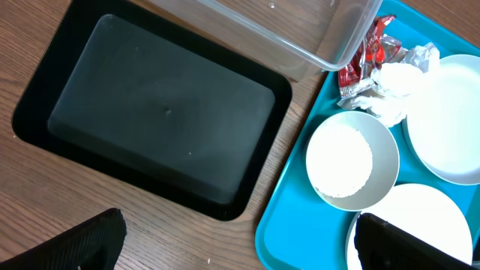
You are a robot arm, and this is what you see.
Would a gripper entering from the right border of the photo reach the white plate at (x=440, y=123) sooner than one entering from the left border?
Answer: yes
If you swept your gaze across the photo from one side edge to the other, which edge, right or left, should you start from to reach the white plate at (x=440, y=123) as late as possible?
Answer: left
